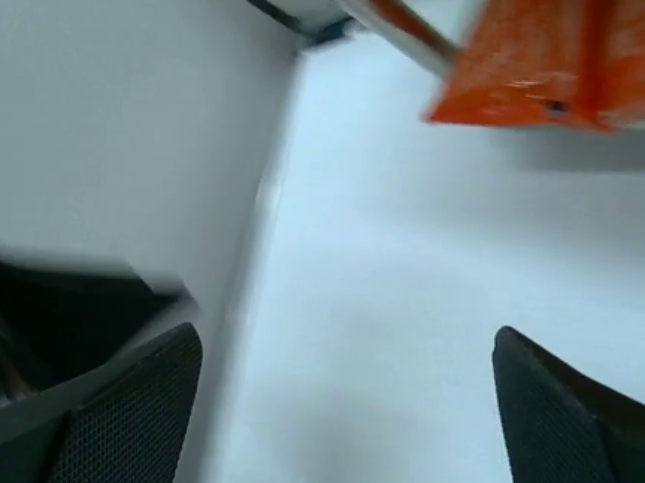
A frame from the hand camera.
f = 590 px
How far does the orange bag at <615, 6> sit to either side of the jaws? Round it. Close to 12 cm right.
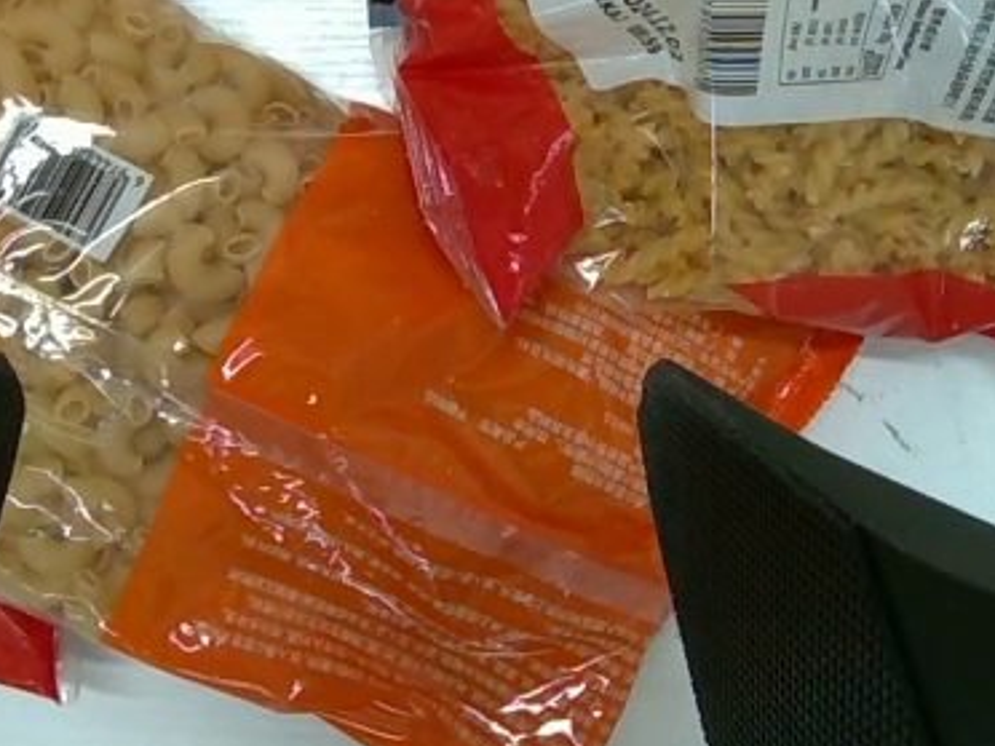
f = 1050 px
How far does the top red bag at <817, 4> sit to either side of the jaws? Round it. Close to 10 cm right.
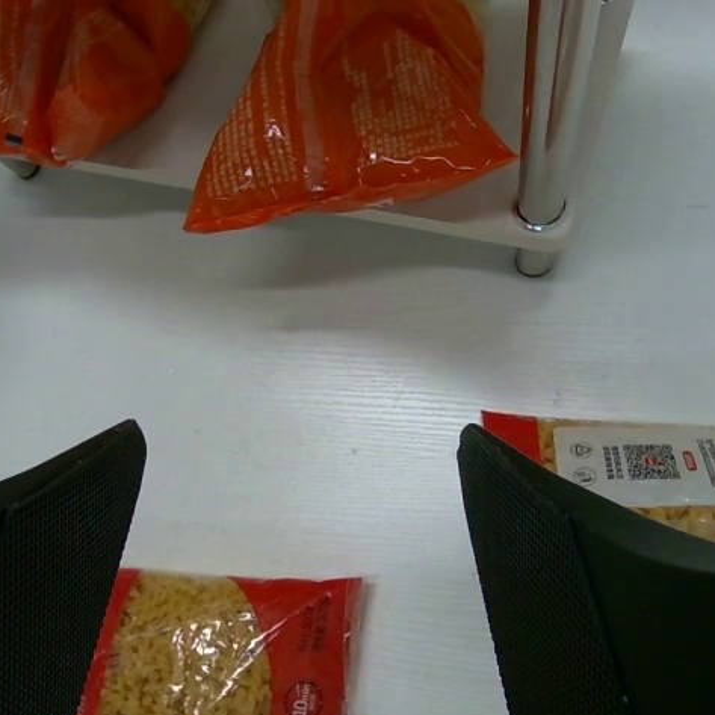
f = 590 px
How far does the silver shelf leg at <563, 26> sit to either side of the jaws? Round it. Close to 10 cm right.
